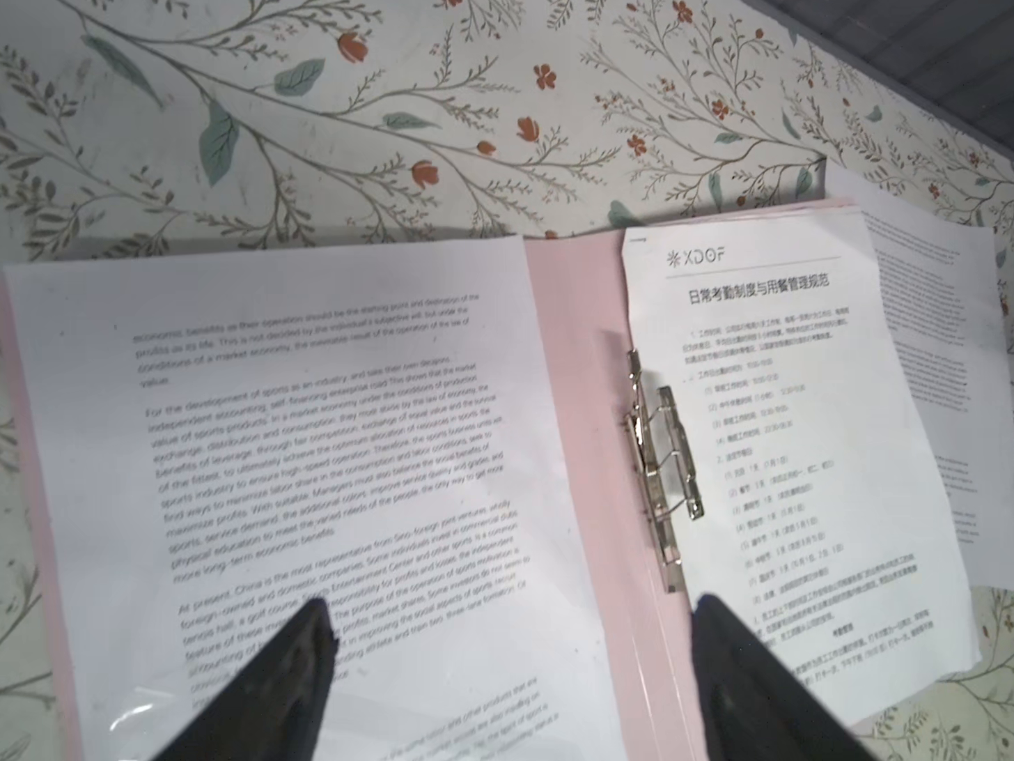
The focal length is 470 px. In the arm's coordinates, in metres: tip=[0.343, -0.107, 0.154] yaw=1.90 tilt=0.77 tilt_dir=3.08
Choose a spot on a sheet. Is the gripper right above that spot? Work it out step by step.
Sheet: pixel (823, 548)
Where the gripper would land: (404, 543)
Error right in the image ≈ 0.266 m
Error up in the image ≈ -0.015 m
Image right, in the arm's axes = (cos(yaw), sin(yaw)) = (cos(1.90), sin(1.90)) = (-0.323, 0.946)
Image up, in the arm's axes = (-sin(yaw), cos(yaw)) = (-0.946, -0.323)
Move = error right × image right + error up × image up = 0.266 × (-0.323, 0.946) + (-0.015) × (-0.946, -0.323) = (-0.072, 0.256) m
Target = tip + move = (0.343, -0.107) + (-0.072, 0.256) = (0.271, 0.149) m
Length of the move = √((-0.072)² + 0.256²) = 0.266 m
Lined up (within 0.02 m)? 0.266 ≥ 0.02, so no
